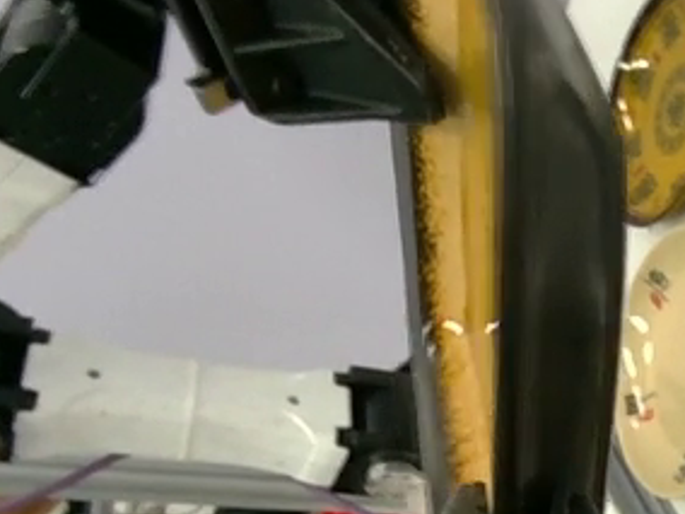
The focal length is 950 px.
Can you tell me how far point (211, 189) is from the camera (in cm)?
87.1

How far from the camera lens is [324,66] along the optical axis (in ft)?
0.935

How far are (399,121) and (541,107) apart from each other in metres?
0.141

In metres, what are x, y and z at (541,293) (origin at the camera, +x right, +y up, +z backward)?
(0.027, -0.005, -0.125)

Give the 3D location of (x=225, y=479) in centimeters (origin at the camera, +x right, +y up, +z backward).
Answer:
(-10.7, -20.7, -90.1)

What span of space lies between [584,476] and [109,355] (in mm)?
498

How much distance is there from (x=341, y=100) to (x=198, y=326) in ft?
2.196

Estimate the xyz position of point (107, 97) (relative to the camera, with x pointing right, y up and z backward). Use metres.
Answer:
(-0.089, 0.060, -0.399)

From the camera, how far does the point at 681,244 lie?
0.506 m

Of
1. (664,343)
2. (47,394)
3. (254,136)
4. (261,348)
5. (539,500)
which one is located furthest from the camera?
(261,348)

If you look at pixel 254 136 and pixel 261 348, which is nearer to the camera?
pixel 254 136

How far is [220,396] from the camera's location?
0.599 m

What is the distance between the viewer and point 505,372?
128mm

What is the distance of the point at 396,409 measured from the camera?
0.627 m

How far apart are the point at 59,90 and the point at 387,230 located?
53.2 centimetres

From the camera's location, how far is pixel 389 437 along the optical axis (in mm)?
610

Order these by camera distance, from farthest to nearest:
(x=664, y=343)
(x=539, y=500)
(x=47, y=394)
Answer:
(x=47, y=394) → (x=664, y=343) → (x=539, y=500)

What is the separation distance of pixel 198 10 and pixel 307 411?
1.126 ft

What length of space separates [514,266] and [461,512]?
0.033 metres

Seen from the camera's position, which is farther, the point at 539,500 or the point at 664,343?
the point at 664,343

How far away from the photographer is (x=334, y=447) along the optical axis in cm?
60.0

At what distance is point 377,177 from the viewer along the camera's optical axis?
0.880 meters

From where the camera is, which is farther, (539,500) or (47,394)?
(47,394)
